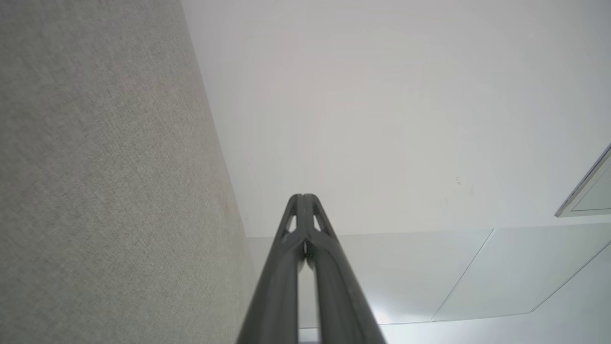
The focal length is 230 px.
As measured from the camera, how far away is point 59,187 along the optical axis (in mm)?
129

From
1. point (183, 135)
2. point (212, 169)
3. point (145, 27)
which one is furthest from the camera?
point (212, 169)

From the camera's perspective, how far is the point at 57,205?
0.128 m

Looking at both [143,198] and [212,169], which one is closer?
[143,198]

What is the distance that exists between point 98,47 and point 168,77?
0.092 metres

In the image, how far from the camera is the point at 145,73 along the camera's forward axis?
0.210m

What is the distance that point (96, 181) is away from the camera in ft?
0.505

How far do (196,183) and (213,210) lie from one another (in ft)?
0.234

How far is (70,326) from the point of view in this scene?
0.132 metres

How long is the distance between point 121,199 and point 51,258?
0.058 metres

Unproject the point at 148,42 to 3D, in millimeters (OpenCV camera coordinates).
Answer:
(-149, -117, 219)

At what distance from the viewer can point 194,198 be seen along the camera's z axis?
11.46 inches

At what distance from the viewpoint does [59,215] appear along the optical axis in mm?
129

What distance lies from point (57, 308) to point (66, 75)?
13.8cm

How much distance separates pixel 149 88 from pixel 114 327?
0.198 meters

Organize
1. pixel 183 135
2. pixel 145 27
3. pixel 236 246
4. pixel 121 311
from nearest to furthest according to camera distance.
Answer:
1. pixel 121 311
2. pixel 145 27
3. pixel 183 135
4. pixel 236 246

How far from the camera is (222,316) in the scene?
368 mm

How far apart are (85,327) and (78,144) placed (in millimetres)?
119

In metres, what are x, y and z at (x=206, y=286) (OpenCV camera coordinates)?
(-0.134, 0.168, 0.315)

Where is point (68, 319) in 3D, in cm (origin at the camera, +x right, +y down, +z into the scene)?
(-14.3, 9.5, 13.1)

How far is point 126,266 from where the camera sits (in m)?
0.177

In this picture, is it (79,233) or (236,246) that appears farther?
(236,246)

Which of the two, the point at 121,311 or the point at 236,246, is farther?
the point at 236,246
